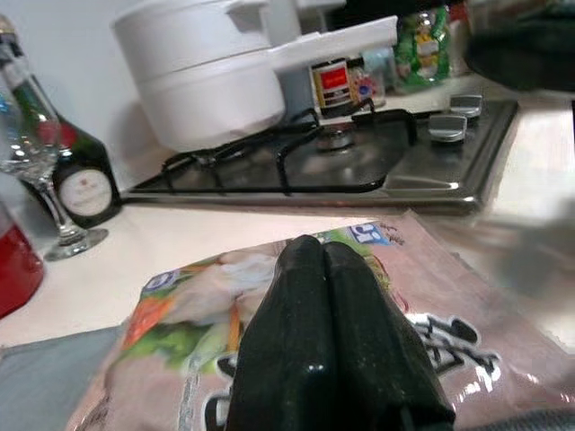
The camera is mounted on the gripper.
[request] At which pixel can you see a packet, and how far away, in centimeters? Answer 'absent' if you can't see it.
[reply] (179, 306), 17.8 cm
